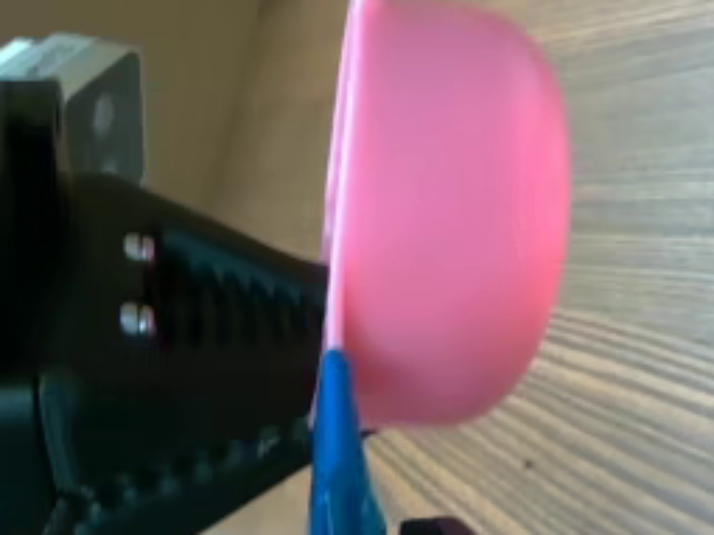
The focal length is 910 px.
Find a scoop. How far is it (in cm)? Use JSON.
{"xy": [446, 172], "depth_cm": 12.4}
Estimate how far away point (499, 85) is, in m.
0.129
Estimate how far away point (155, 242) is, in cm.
17.1
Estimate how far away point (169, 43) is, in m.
0.860
